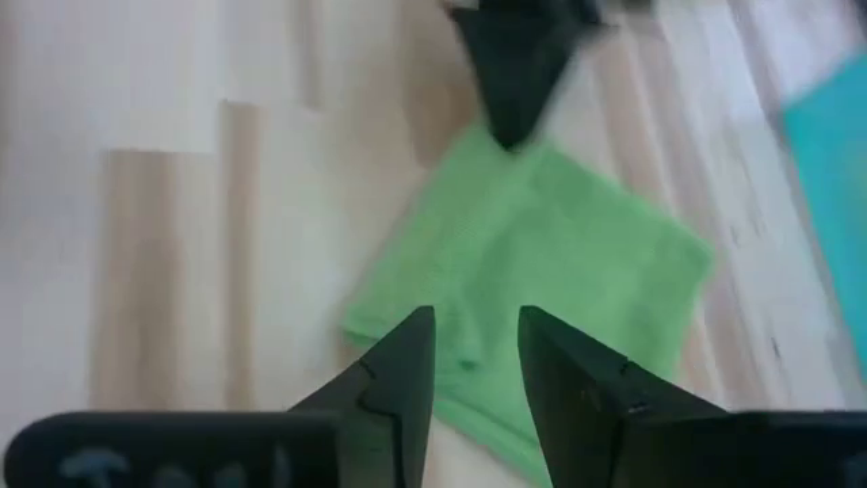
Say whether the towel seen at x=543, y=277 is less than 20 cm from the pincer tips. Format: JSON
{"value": true}

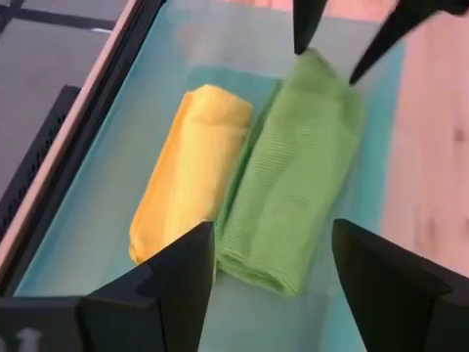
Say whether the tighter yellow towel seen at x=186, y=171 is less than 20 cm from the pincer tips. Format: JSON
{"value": true}

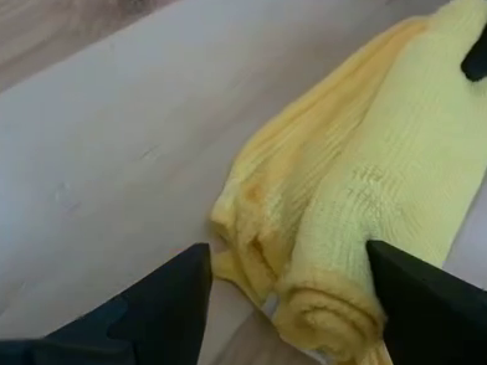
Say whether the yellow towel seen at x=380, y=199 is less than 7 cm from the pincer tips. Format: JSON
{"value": true}

